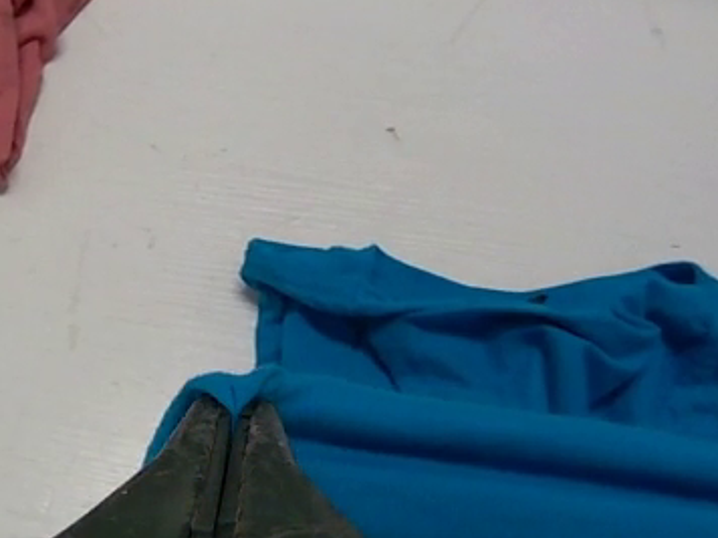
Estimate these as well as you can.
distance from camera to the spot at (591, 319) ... 0.35 meters.
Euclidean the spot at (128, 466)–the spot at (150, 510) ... 0.26 meters.
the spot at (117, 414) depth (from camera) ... 0.34 meters.
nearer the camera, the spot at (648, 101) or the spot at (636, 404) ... The spot at (636, 404).
